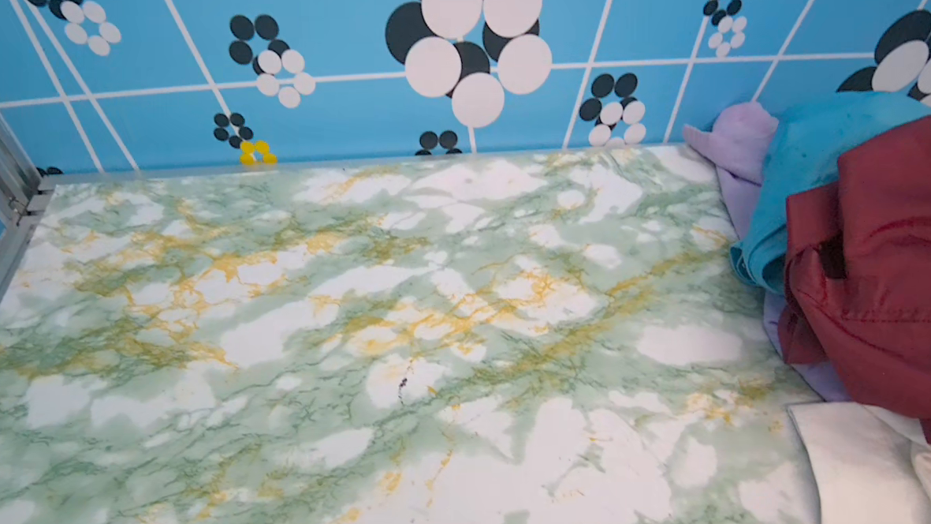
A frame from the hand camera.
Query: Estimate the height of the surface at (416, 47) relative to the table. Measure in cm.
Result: 8.9 cm
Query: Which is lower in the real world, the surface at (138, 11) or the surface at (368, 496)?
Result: the surface at (368, 496)
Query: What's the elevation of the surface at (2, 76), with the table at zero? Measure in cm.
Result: 8.1 cm
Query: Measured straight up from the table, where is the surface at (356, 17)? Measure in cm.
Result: 11.6 cm
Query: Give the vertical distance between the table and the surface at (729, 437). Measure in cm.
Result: 0.0 cm
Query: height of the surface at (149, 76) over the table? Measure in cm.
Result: 7.5 cm
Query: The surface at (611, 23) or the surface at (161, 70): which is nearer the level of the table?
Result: the surface at (161, 70)
